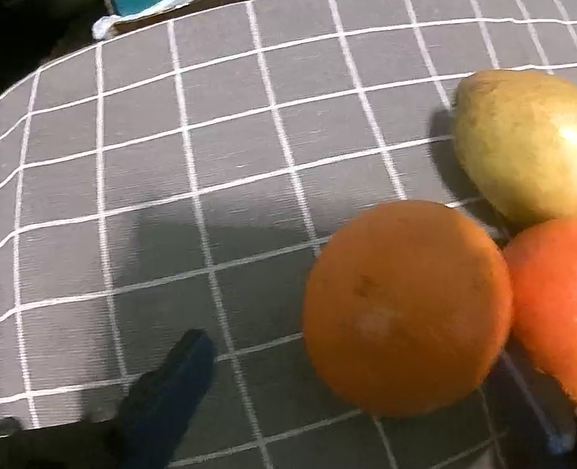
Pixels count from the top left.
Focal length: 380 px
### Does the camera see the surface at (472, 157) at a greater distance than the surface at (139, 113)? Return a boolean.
false

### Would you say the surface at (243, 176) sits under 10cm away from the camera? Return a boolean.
false

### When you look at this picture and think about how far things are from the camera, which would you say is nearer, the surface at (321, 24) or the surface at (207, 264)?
the surface at (207, 264)

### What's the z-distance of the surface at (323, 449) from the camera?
11.6cm

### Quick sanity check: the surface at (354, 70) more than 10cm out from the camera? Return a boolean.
true

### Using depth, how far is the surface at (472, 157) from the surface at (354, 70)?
7.6cm

